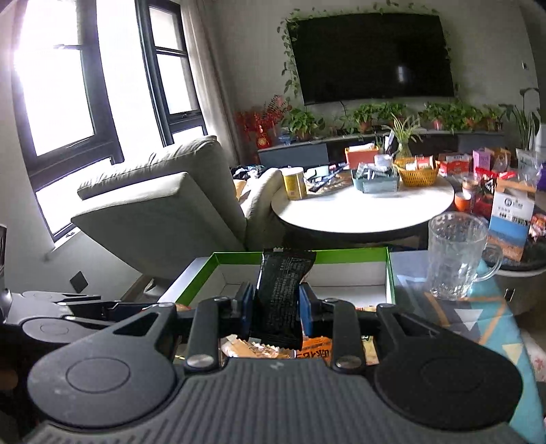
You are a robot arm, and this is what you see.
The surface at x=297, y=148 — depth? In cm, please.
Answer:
Somewhere near 237.3 cm.
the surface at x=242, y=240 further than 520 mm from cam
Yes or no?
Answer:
yes
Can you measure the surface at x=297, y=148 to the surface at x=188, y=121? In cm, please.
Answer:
I'd say 106.6 cm.
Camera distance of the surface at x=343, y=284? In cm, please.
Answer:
It's 37.3 cm away.
